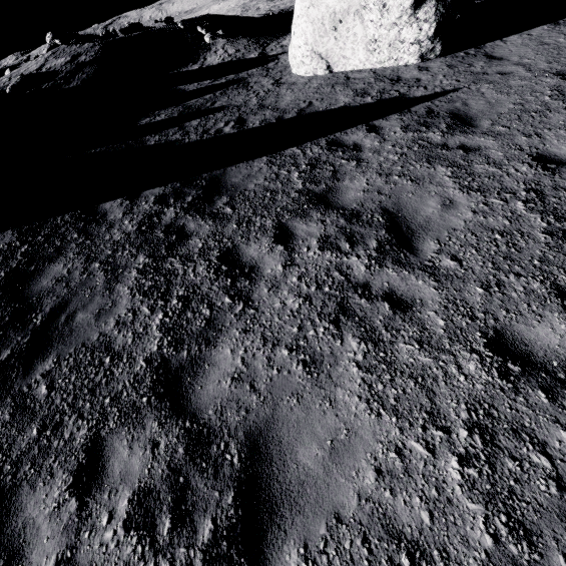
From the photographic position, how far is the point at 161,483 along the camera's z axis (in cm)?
340

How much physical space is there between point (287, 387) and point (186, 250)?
3.27m

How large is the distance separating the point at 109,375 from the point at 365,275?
3779 mm

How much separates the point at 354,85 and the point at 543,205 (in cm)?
736

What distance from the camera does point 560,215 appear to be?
4557mm

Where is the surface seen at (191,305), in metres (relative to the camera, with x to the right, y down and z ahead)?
(-1.39, 0.33, 4.96)

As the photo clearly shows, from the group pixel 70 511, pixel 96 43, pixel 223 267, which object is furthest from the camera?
pixel 96 43

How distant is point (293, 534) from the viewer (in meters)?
2.87

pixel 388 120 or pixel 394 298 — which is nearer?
pixel 394 298

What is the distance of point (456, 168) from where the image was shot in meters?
5.85

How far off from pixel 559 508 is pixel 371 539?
1.55 metres

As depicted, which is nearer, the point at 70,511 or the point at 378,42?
the point at 70,511

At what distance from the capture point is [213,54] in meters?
17.0

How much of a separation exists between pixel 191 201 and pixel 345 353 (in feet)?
15.7

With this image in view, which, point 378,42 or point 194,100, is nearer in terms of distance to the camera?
point 378,42

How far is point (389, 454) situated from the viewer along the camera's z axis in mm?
3097

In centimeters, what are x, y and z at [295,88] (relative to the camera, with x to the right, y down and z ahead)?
(42, -662, 1080)

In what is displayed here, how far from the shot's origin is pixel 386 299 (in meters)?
4.28

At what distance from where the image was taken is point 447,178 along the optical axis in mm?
5702

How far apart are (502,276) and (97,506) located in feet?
17.6

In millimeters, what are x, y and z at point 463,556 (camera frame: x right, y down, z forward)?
(1432, 2166, 2526)

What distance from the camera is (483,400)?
10.5 feet

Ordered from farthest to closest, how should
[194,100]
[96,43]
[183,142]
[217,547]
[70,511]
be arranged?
[96,43], [194,100], [183,142], [70,511], [217,547]
